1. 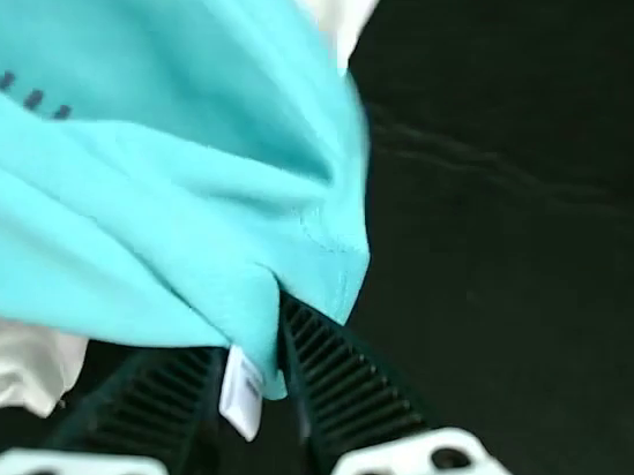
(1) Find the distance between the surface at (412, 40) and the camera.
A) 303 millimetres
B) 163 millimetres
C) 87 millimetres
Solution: B
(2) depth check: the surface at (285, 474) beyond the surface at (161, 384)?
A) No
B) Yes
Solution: B
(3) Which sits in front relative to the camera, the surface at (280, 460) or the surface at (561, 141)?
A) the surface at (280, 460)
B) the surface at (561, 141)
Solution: B
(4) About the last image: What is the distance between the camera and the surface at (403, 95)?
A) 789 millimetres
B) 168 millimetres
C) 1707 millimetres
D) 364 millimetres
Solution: B
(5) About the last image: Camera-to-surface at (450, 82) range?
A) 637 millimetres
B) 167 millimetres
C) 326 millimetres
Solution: B
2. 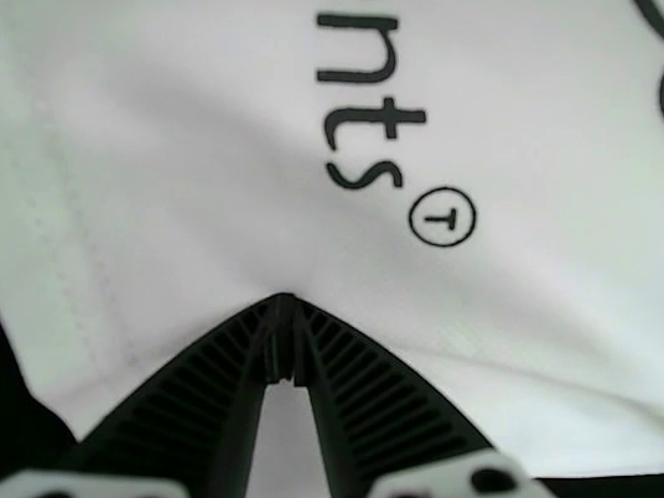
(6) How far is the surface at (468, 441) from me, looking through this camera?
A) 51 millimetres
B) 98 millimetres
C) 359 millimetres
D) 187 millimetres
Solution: B
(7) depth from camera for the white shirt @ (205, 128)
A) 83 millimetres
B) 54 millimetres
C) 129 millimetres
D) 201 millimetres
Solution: C
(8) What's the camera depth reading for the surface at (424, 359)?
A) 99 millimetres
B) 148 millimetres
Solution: B
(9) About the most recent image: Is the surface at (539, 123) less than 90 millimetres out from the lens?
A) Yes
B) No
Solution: B
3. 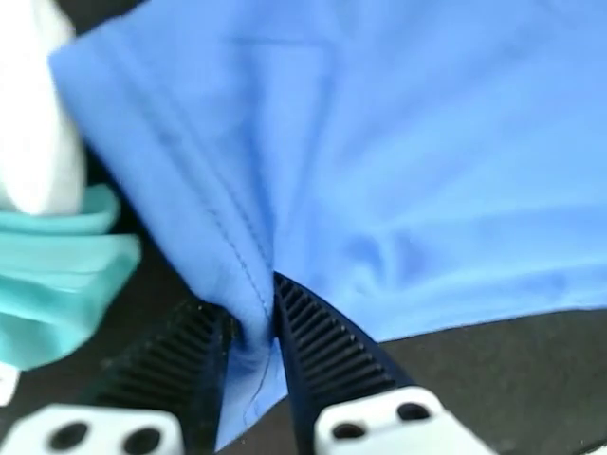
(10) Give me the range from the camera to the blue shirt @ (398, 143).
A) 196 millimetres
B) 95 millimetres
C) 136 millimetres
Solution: C
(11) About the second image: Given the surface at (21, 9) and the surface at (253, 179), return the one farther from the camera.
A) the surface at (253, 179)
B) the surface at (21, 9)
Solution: A
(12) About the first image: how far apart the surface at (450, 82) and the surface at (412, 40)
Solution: 18 millimetres
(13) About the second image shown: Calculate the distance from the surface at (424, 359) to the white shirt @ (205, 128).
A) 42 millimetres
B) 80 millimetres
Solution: B
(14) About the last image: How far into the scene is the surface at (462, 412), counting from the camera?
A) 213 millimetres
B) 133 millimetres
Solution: A
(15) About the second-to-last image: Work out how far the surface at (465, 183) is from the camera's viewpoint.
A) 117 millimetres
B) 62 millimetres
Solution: A
